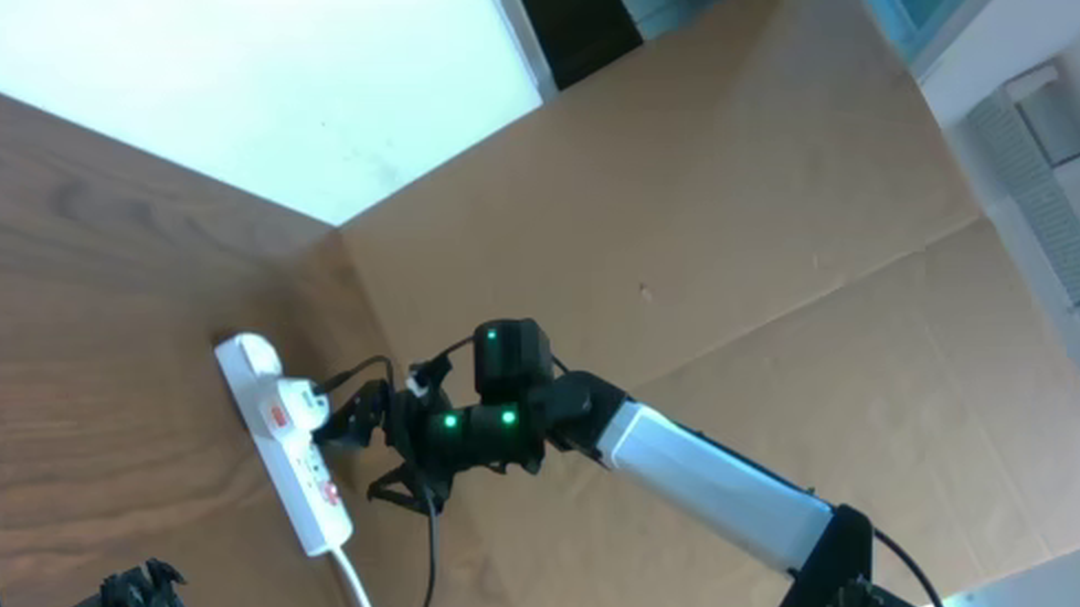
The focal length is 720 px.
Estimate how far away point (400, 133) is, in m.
0.900
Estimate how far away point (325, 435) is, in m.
0.650
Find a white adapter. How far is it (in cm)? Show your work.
Position in the image: (283, 409)
Opposite edges: (249, 334), (346, 540)
Size in the image = √((346 - 249)² + (540 - 334)²) = 228 px
Real size ≈ 20.5 cm
Depth = focal length × real size / size in the image = 720 × 20.5 / 228 = 64.7 cm
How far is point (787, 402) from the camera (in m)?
0.926
